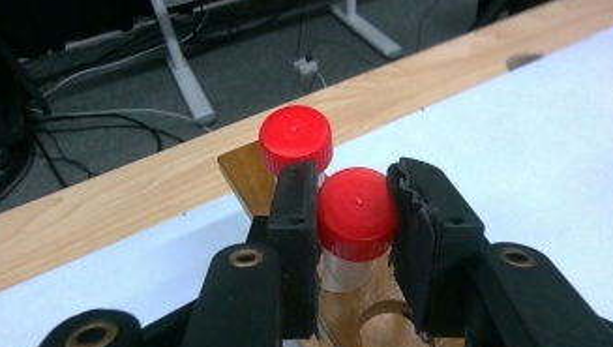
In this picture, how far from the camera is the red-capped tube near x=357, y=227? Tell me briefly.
89mm, roughly.
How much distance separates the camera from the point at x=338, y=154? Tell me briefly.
Approximately 300mm.
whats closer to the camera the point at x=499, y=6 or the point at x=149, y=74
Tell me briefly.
Should be the point at x=499, y=6.
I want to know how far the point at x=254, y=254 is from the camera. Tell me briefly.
Looks like 72mm.
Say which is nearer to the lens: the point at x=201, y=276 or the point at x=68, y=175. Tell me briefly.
Should be the point at x=201, y=276.
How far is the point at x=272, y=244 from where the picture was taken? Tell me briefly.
76mm from the camera.
